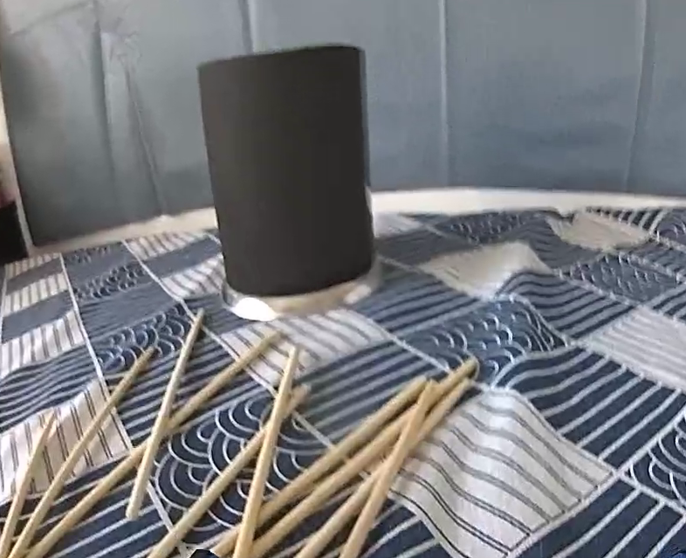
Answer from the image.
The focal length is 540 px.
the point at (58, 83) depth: 59.9 centimeters
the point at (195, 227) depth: 59.9 centimeters
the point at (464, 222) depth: 48.1 centimeters
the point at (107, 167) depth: 63.1 centimeters
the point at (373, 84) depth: 54.3 centimeters
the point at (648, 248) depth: 40.0 centimeters
